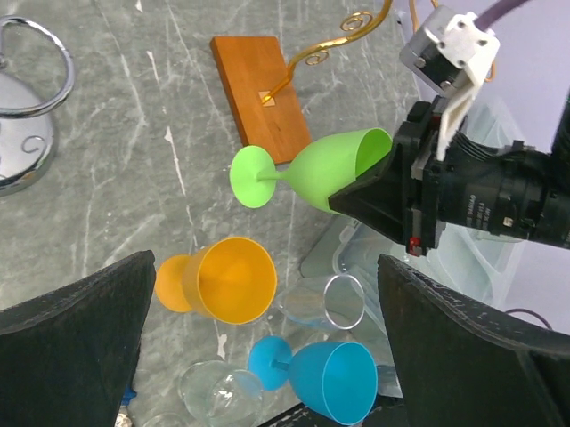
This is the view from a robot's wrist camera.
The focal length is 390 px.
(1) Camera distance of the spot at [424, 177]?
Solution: Approximately 236 millimeters.
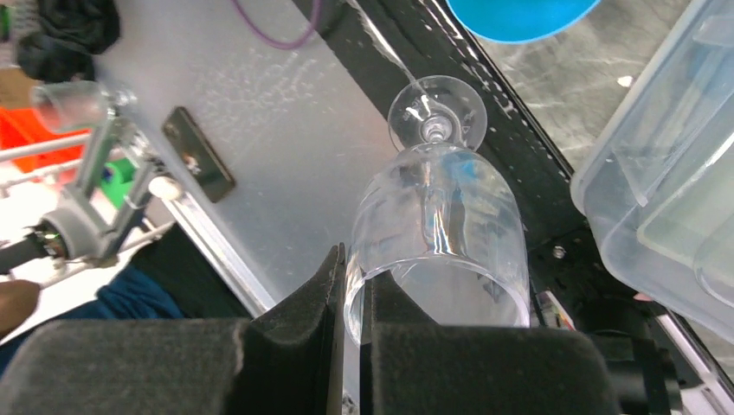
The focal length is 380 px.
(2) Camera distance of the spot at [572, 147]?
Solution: Approximately 348 millimeters.
